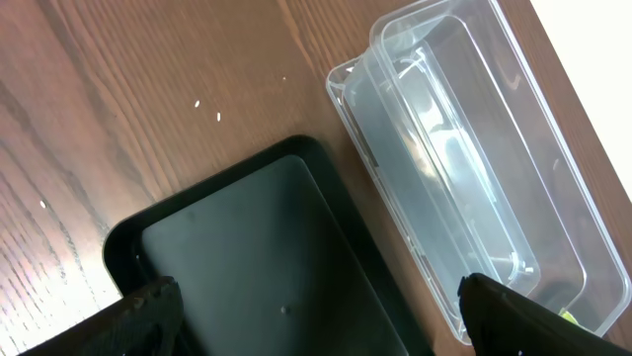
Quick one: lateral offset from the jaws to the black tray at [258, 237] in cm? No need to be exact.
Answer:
left by 5
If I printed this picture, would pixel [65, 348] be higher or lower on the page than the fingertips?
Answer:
lower
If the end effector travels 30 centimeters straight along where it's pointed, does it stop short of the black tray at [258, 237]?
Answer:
no
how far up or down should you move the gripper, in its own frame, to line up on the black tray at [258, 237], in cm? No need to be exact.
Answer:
down by 10
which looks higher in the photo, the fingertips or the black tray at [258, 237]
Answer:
the black tray at [258, 237]
